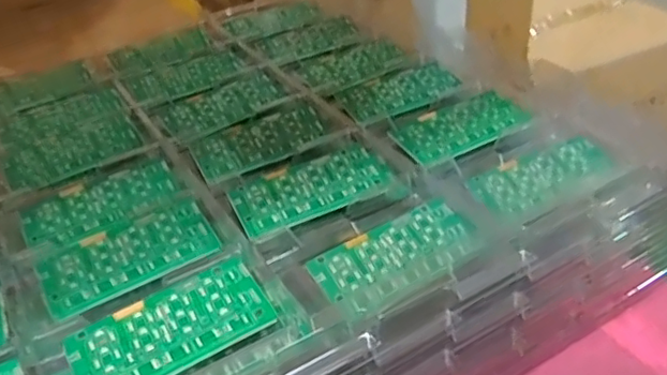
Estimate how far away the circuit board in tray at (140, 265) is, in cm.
36.0
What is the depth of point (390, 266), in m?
0.357
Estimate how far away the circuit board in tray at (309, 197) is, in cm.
40.2
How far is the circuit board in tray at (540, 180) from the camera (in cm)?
41.0
